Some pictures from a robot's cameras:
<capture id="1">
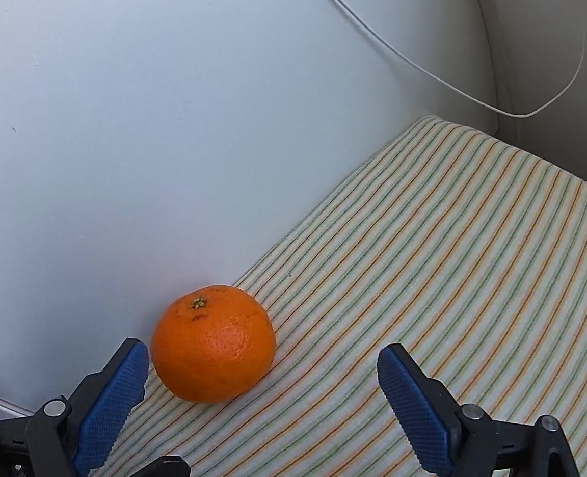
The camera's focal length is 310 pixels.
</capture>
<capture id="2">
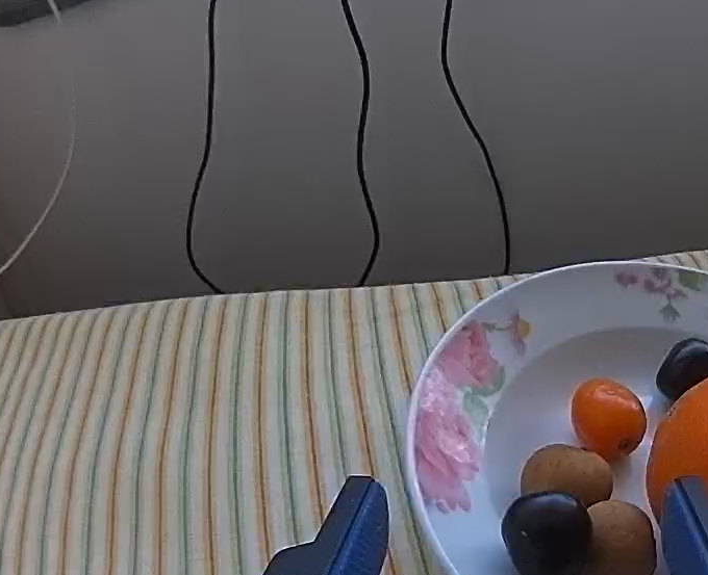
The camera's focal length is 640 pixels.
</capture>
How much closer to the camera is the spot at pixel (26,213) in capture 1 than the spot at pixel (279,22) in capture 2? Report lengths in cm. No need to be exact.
21
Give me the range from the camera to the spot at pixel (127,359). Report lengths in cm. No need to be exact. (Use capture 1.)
9
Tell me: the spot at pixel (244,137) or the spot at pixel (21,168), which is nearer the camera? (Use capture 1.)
spot at pixel (21,168)
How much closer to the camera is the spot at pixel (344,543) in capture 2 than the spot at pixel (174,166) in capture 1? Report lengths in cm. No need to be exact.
11
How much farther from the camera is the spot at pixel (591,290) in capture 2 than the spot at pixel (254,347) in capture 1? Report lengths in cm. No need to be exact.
5
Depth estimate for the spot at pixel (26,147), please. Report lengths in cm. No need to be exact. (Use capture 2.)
40
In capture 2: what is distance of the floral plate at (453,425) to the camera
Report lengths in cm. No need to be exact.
19
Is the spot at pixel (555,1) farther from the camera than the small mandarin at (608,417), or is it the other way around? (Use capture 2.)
spot at pixel (555,1)
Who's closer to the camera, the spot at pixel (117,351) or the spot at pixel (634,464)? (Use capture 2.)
spot at pixel (634,464)
